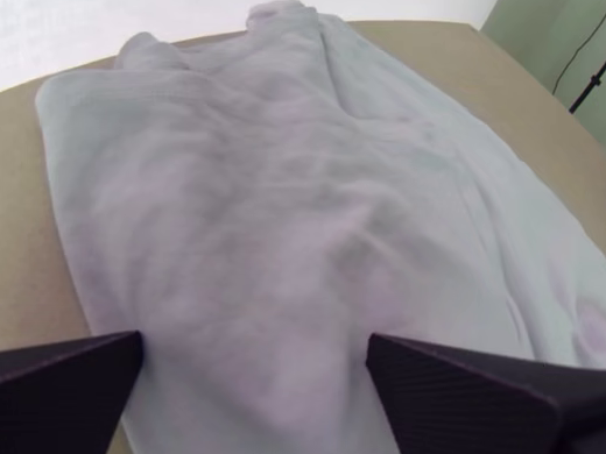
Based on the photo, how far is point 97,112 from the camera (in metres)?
0.136

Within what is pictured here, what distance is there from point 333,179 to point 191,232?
2.40 inches

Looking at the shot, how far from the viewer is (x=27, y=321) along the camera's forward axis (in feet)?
0.333

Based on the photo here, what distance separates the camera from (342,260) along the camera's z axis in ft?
0.453

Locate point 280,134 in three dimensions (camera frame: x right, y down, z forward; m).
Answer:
(-0.009, -0.039, 0.166)

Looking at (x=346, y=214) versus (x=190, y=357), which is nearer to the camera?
(x=190, y=357)

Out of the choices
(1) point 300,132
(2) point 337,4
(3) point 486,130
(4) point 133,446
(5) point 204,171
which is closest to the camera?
(4) point 133,446

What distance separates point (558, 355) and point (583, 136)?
35.7 cm

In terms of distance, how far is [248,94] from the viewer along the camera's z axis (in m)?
0.174

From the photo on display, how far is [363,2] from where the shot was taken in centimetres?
36.2

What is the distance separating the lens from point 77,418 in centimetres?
6.6

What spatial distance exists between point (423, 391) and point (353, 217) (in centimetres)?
7.8

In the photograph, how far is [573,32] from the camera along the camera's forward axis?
105.2 cm

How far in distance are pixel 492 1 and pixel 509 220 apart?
0.648m

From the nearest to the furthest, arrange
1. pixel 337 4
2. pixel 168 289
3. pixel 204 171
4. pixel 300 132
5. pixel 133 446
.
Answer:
pixel 133 446 < pixel 168 289 < pixel 204 171 < pixel 300 132 < pixel 337 4

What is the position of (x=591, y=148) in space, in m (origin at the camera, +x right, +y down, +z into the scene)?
(0.345, -0.094, 0.380)

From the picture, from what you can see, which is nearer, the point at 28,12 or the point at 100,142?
the point at 100,142

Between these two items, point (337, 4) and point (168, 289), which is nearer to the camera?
point (168, 289)

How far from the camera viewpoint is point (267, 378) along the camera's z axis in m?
0.112

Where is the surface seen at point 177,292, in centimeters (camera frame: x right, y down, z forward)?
(-3.8, 2.0, 11.7)

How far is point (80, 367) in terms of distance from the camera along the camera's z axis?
0.069m

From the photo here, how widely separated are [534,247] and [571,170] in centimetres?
18.4

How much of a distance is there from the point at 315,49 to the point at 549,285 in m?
0.173
